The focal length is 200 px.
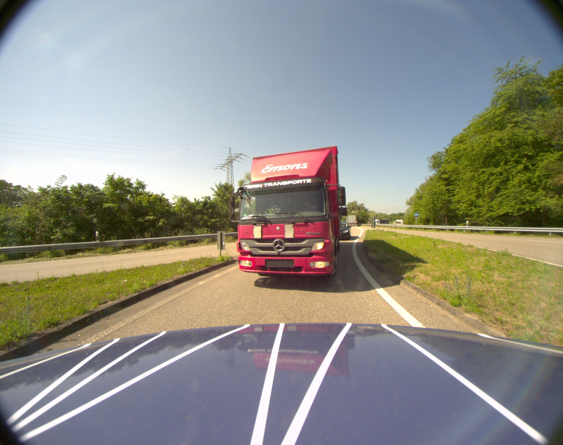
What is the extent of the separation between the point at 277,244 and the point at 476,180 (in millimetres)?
31066

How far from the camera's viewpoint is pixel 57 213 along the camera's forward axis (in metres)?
16.0

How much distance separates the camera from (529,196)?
1926 cm

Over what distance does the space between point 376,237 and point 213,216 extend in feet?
61.4

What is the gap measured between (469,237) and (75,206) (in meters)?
32.3

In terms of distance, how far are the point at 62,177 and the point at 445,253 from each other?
23.9 metres

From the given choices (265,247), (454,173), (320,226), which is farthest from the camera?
(454,173)

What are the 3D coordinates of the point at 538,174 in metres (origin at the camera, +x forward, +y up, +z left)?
(18.87, 4.76, -24.45)

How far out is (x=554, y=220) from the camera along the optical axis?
64.5 ft

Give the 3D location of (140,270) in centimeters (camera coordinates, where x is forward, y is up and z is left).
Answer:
(672, -155, 485)

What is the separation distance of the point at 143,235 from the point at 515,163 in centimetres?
4188

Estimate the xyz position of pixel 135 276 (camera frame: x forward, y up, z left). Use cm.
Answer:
(614, -161, 456)

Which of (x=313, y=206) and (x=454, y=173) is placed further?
(x=454, y=173)

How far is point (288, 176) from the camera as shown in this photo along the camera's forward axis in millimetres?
4638

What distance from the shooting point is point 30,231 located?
14.8 m

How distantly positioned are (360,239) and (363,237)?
1.95 metres

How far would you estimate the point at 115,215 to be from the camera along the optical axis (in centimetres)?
1773

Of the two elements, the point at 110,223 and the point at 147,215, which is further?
the point at 147,215

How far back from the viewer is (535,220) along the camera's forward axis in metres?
25.2

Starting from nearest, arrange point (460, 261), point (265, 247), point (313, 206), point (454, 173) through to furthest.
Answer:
point (265, 247) < point (313, 206) < point (460, 261) < point (454, 173)

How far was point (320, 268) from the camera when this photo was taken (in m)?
3.99

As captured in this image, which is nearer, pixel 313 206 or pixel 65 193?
pixel 313 206

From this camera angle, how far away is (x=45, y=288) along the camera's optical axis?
534 centimetres
